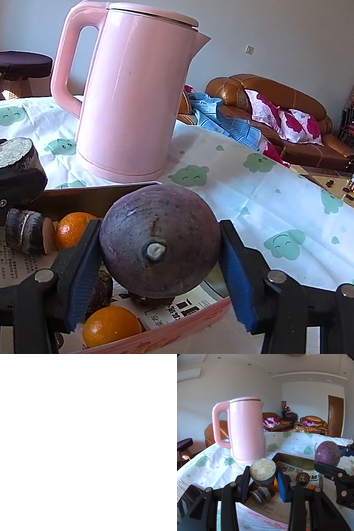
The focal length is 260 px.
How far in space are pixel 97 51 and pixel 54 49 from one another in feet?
6.977

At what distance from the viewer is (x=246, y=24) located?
2.413 m

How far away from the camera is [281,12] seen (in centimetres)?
243.7

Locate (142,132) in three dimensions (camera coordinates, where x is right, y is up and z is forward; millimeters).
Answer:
(-43, 56, 318)

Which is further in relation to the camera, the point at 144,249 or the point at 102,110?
the point at 102,110

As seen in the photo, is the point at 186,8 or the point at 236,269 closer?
the point at 236,269

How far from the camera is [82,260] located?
0.084 m

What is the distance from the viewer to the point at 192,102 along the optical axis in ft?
4.678

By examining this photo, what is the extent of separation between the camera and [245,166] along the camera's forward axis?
1.297 ft

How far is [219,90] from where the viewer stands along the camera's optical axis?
2436mm

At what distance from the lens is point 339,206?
33.9cm

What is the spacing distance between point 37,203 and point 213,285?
0.585ft

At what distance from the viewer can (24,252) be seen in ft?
0.611

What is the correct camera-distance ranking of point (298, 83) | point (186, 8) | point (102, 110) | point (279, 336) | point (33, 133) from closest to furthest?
point (279, 336) < point (102, 110) < point (33, 133) < point (186, 8) < point (298, 83)

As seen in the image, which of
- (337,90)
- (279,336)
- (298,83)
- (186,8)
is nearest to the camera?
(279,336)

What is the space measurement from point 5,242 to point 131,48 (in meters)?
0.240

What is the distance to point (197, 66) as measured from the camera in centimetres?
250.3

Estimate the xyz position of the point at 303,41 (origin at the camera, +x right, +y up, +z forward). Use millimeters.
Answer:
(1671, 1707, 2741)

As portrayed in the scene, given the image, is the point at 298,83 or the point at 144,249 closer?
the point at 144,249

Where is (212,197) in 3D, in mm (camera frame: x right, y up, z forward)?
(52, -31, 372)

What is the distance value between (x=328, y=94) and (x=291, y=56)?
1086mm

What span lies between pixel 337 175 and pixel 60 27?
2.617 m

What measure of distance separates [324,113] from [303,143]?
1.127 metres
